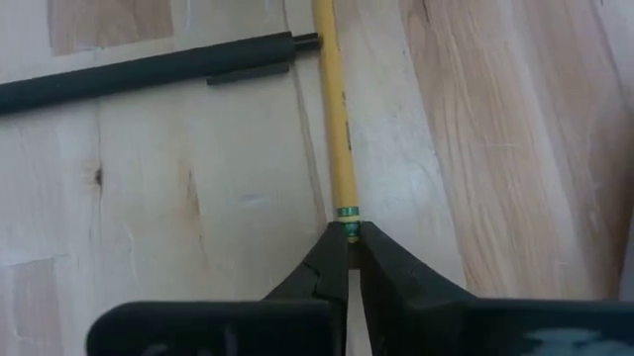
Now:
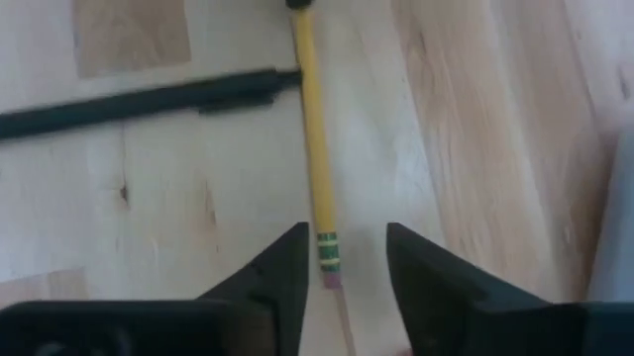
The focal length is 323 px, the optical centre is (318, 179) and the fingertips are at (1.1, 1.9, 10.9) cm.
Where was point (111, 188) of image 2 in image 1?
[84, 171]
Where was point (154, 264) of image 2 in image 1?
[129, 258]
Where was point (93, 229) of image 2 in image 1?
[63, 219]
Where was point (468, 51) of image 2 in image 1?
[476, 19]
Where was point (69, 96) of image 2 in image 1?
[41, 74]
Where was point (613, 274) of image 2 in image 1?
out of view
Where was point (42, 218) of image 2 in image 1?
[7, 206]
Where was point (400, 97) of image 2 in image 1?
[401, 72]
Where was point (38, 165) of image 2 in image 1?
[4, 148]
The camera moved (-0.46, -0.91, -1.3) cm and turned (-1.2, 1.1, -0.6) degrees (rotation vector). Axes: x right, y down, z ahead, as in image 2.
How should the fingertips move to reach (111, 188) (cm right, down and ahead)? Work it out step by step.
Same point in image 1: (84, 171)
Lens distortion: small
Corrected for the turn = (84, 171) rotated by (1.2, -1.1, 0.6) degrees = (74, 162)
Disparity in x = 74 - 111 = -37 px
Pixels from centre = 74 - 318 = -244 px
Depth = (focal length * move right - pixels from centre * move ahead) / disparity = (323 * (-0.46) - (-244) * (-1.3)) / (-37) = (-148.58 - 317.2) / (-37) = -465.78 / (-37) = 12.6 cm
Right of the camera = (x - centre x) * depth / focal length = (111 - 318) * 12.6 / 323 = -8.1 cm
Down from the camera = (y - centre y) * depth / focal length = (188 - 179) * 12.6 / 323 = 0.4 cm
From the fingertips = (right, down, depth) - fingertips = (-8.1, 0.4, 12.6) - (1.1, 1.9, 10.9) = (-9.2, -1.5, 1.7) cm
Between the fingers? no
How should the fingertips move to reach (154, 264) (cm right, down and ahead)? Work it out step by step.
Same point in image 1: (129, 258)
Lens distortion: small
Corrected for the turn = (129, 258) rotated by (1.2, -1.1, 0.6) degrees = (121, 250)
Disparity in x = 121 - 154 = -33 px
Pixels from centre = 121 - 318 = -197 px
Depth = (focal length * move right - pixels from centre * move ahead) / disparity = (323 * (-0.46) - (-197) * (-1.3)) / (-33) = (-148.58 - 256.1) / (-33) = -404.68 / (-33) = 12.3 cm
Right of the camera = (x - centre x) * depth / focal length = (154 - 318) * 12.3 / 323 = -6.2 cm
Down from the camera = (y - centre y) * depth / focal length = (264 - 179) * 12.3 / 323 = 3.2 cm
From the fingertips = (right, down, depth) - fingertips = (-6.2, 3.2, 12.3) - (1.1, 1.9, 10.9) = (-7.3, 1.3, 1.4) cm
Between the fingers? no
